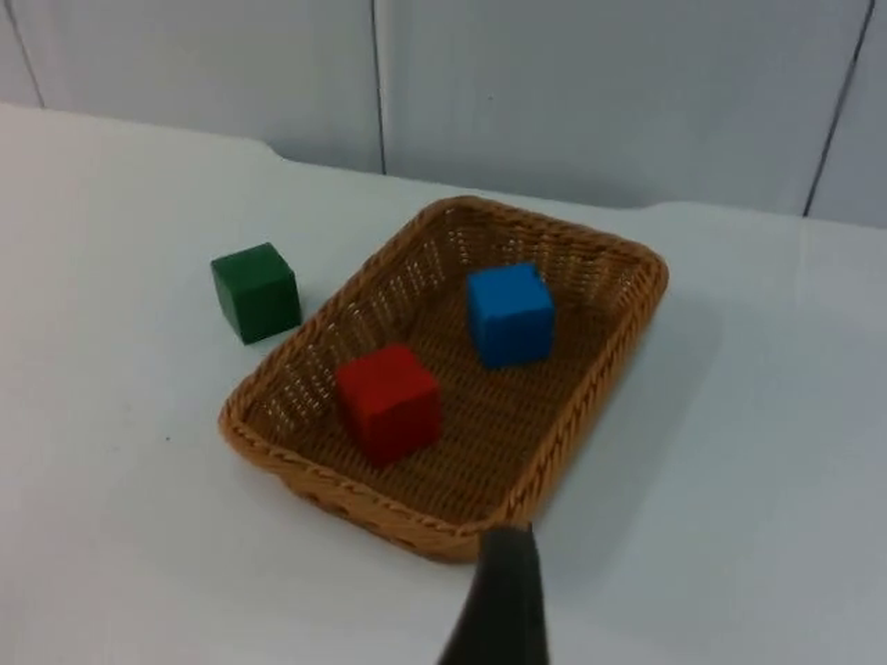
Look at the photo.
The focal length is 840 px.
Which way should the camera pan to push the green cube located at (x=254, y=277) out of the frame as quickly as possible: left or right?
Right
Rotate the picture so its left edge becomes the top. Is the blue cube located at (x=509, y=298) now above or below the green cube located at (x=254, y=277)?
Below
